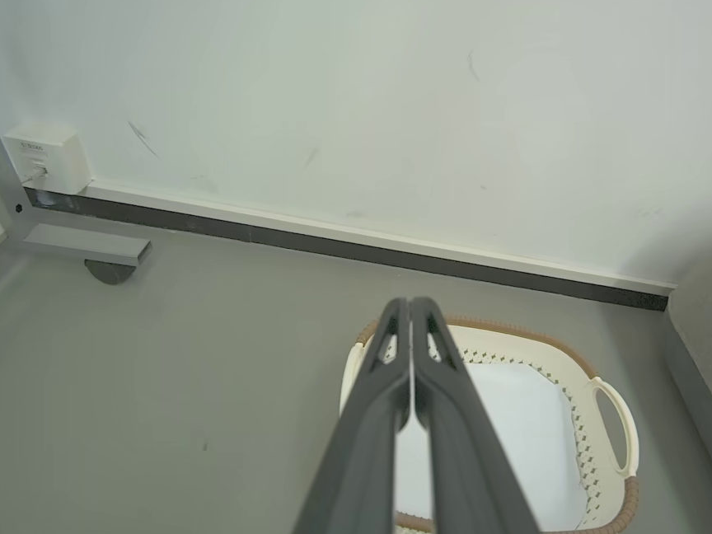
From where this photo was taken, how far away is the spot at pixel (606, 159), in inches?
22.9 inches
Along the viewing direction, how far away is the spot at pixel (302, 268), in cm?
74.3 centimeters
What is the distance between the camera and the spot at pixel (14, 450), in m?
0.482 meters
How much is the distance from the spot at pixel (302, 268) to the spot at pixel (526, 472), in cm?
48.4 centimeters
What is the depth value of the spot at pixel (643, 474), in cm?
50.6 centimeters
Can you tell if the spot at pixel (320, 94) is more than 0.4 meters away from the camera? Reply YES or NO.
YES
